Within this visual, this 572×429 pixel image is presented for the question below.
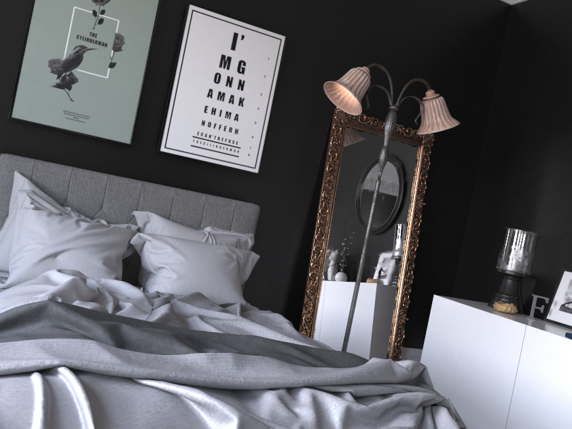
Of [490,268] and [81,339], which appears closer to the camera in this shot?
[81,339]

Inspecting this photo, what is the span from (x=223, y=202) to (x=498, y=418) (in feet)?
7.70

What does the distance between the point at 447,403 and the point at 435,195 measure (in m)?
3.22

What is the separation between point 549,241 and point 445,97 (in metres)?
1.51

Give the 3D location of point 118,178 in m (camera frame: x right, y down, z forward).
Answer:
(-1.12, -0.24, 4.02)

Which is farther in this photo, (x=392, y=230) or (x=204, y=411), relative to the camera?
(x=392, y=230)

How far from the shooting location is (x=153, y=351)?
2136 millimetres

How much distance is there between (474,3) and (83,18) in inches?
131

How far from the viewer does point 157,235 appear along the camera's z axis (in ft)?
12.4

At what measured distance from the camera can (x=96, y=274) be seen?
337 centimetres

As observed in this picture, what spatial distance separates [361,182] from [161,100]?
1722 millimetres

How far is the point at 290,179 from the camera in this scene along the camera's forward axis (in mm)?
4707

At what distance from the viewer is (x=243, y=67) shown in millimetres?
4410

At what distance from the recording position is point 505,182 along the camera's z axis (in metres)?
5.15

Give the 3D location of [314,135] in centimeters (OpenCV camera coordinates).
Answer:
(23, -63, 476)

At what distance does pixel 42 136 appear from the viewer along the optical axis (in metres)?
3.93

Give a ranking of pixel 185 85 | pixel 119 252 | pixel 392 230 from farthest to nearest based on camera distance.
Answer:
pixel 392 230 > pixel 185 85 > pixel 119 252

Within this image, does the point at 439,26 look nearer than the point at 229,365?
No

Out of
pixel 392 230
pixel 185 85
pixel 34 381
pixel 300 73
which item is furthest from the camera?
pixel 392 230

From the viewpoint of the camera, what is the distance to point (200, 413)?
6.03ft

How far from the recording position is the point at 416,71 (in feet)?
16.8

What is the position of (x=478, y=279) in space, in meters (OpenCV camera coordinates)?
(1.66, 0.56, 5.23)

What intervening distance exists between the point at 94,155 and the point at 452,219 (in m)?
3.13
